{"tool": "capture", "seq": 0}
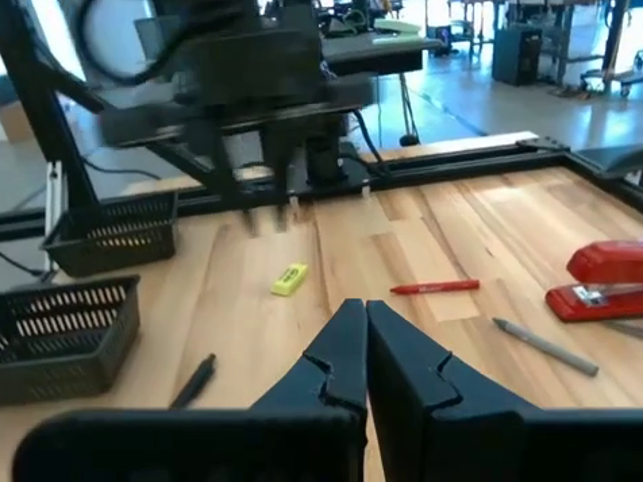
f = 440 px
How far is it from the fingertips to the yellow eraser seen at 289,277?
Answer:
approx 37.2 cm
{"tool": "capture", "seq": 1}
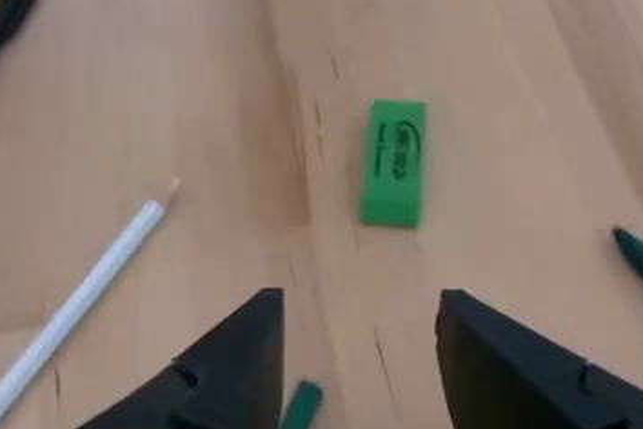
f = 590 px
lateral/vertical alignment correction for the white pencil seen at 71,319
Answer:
Correction is 8.8 cm left and 4.4 cm down.
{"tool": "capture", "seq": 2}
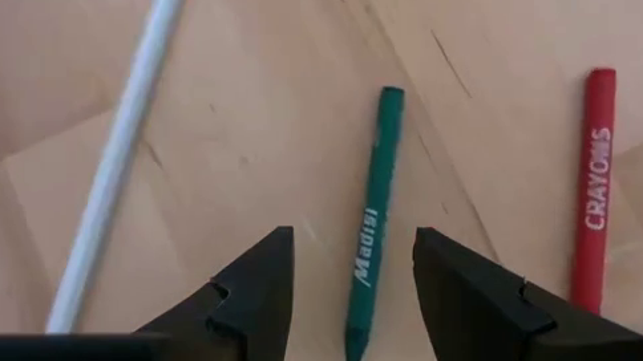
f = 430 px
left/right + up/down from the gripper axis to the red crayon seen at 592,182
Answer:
Jog 7.6 cm right and 0.4 cm up.
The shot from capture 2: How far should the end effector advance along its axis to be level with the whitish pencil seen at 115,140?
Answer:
Around 3.5 cm to go.
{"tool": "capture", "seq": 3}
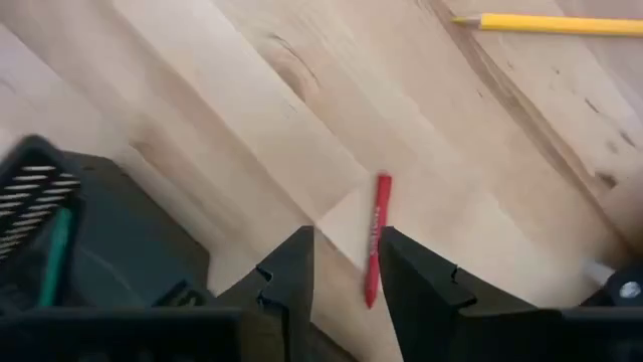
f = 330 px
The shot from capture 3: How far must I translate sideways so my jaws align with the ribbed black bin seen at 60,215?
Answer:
Maybe 16.5 cm left.
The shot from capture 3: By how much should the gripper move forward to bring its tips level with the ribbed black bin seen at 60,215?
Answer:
Approximately 7.8 cm.
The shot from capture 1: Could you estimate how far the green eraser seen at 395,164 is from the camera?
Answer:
Somewhere near 20.5 cm.
